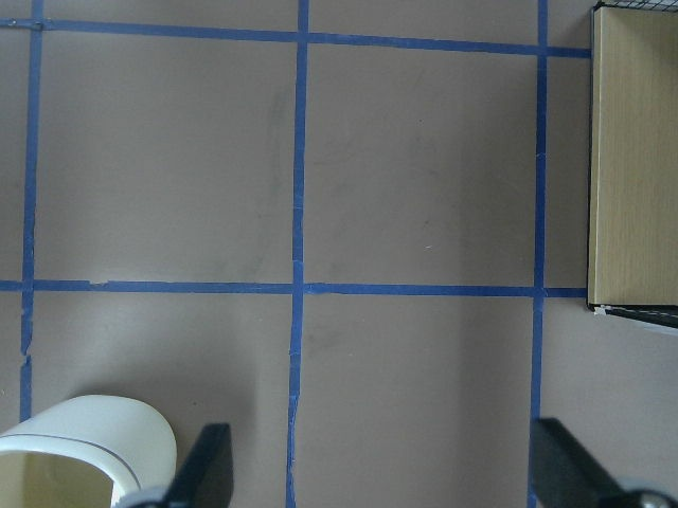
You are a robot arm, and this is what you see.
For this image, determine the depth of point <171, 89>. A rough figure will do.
45 cm
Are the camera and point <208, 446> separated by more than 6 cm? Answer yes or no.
Yes
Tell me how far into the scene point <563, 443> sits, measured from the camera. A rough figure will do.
13 cm
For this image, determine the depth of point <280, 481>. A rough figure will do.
46 cm
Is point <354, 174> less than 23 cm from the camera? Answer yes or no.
No
